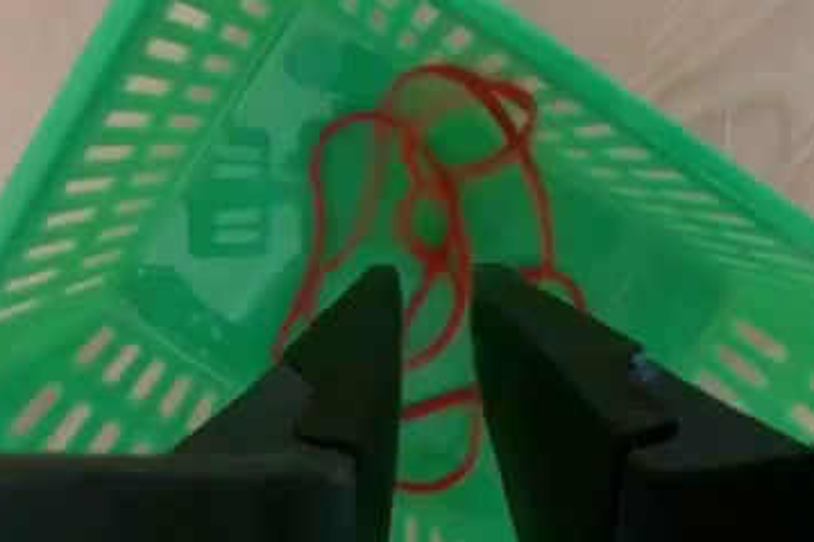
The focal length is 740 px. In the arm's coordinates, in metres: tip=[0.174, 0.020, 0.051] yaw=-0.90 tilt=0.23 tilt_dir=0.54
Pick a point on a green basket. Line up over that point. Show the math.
Green basket: pixel (85, 105)
Where the gripper would land: (398, 229)
Error right in the image ~ -0.052 m
Error up in the image ~ 0.031 m
Image right, in the arm's axes = (cos(yaw), sin(yaw)) = (cos(-0.90), sin(-0.90)) = (0.622, -0.783)
Image up, in the arm's axes = (-sin(yaw), cos(yaw)) = (0.783, 0.622)
Move = error right * image right + error up * image up = -0.052 * (0.622, -0.783) + 0.031 * (0.783, 0.622) = (-0.008, 0.060) m
Target = tip + move = (0.174, 0.020) + (-0.008, 0.060) = (0.166, 0.080) m
Length of the move = sqrt((-0.008)**2 + 0.060**2) = 0.061 m
Lined up before the move (within 0.02 m)? 0.061 >= 0.02, so no
